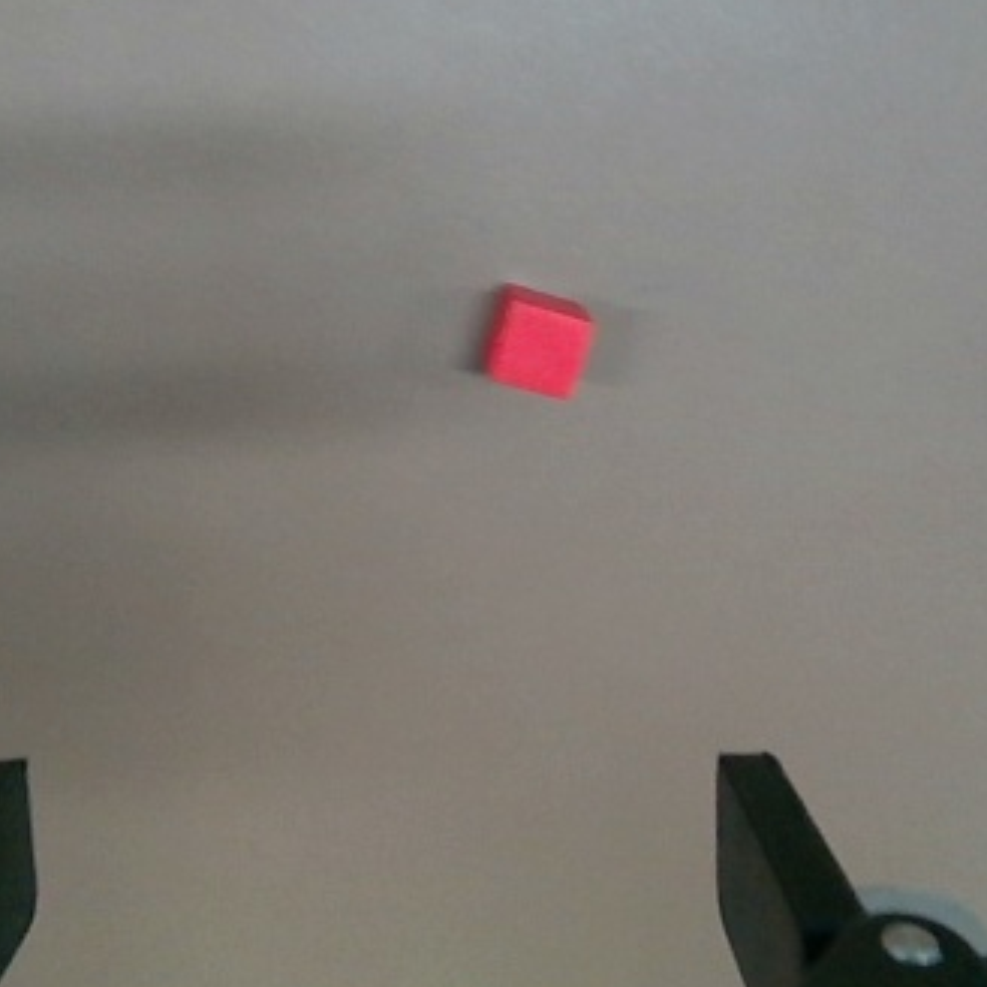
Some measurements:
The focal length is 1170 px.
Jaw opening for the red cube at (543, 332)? 0.038 metres.
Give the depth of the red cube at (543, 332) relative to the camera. 0.474 metres.
